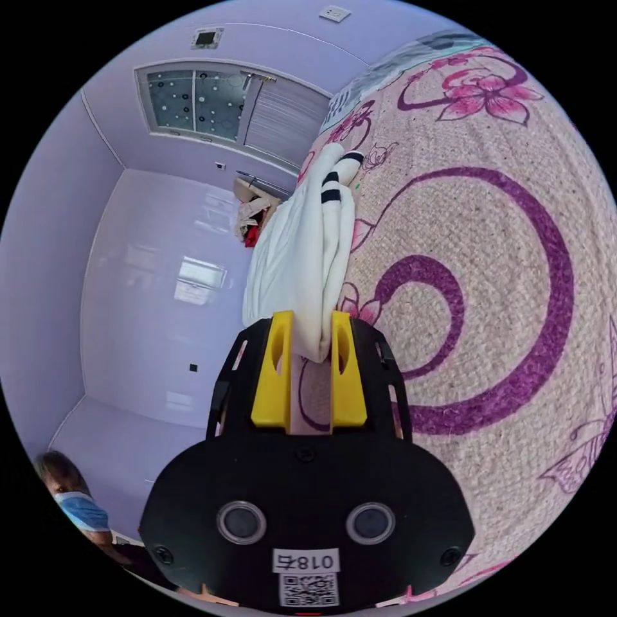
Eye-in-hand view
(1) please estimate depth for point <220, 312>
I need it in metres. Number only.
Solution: 2.30
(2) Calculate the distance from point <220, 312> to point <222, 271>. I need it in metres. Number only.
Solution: 0.55
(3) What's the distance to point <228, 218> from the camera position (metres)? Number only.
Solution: 2.07
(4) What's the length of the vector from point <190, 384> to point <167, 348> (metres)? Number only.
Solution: 0.63
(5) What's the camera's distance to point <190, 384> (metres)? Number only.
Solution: 2.27
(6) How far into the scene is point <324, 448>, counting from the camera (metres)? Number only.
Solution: 0.05
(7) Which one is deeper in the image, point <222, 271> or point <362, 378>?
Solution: point <222, 271>
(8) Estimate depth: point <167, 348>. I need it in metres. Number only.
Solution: 2.11
